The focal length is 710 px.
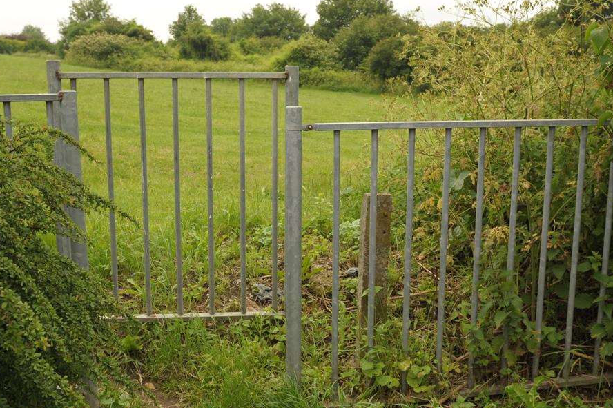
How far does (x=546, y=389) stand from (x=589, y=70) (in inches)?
66.0

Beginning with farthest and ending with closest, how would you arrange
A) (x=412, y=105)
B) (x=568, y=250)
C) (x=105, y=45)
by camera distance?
(x=105, y=45) → (x=412, y=105) → (x=568, y=250)

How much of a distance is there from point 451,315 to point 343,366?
687 millimetres

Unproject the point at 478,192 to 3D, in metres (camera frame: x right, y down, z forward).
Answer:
(0.77, -0.05, 3.22)

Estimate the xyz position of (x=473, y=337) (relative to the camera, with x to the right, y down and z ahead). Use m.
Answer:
(0.79, 0.63, 3.41)

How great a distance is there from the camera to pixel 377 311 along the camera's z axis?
3.58 m

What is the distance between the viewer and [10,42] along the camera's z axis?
42590 mm

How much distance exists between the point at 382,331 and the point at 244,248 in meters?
0.97

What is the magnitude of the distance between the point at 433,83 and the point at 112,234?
87.3 inches

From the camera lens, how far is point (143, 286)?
14.7 feet

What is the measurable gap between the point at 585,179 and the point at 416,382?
52.0 inches

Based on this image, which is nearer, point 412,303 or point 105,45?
point 412,303

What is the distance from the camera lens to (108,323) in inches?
116

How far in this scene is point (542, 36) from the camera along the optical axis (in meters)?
4.34

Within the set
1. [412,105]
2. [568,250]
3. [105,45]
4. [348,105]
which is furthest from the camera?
[105,45]

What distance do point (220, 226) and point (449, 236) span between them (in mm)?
1800

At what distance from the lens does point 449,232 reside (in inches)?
177

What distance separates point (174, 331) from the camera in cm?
397

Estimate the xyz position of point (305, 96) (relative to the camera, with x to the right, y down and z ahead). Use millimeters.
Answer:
(-28, -2685, 17767)

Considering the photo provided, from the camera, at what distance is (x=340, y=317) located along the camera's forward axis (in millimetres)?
4164

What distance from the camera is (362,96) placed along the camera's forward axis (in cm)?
1873

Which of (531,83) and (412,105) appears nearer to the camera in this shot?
(531,83)

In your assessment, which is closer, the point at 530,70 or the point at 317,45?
the point at 530,70
